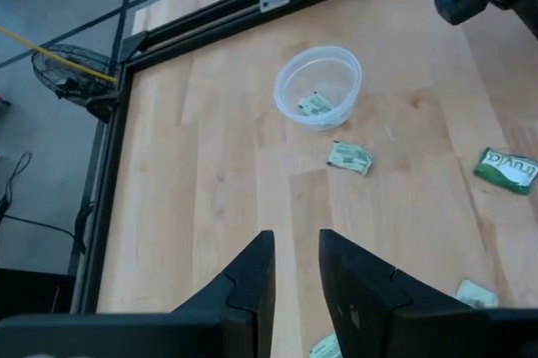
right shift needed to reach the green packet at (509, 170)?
Yep
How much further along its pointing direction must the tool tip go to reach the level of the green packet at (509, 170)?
About 204 mm
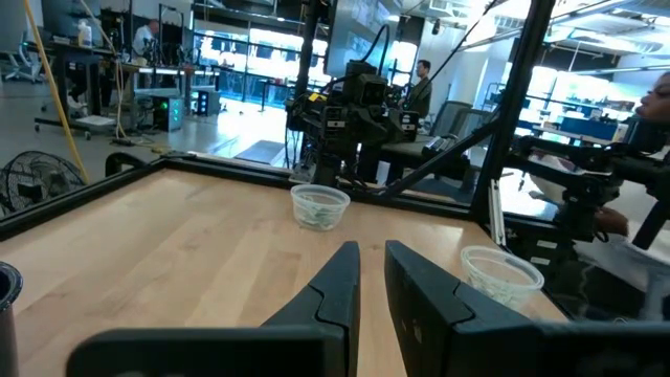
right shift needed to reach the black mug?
Nope
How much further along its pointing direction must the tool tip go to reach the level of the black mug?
About 93 mm
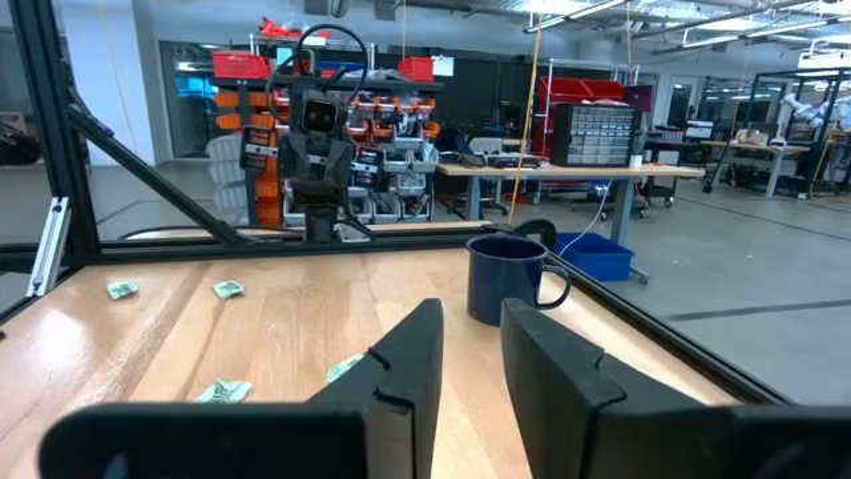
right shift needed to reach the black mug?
Yep
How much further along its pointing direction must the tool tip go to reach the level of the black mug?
About 355 mm
